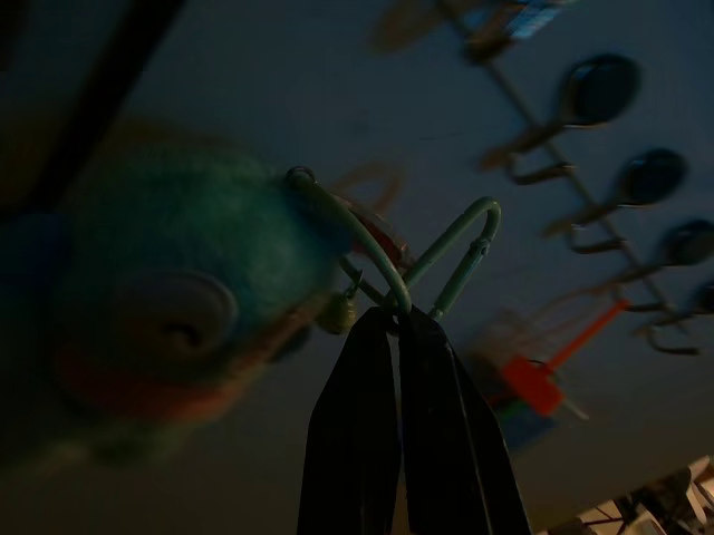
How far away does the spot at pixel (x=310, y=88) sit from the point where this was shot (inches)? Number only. 5
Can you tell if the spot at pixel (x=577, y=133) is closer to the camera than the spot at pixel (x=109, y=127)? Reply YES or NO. NO
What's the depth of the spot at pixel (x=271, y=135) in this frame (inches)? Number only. 5
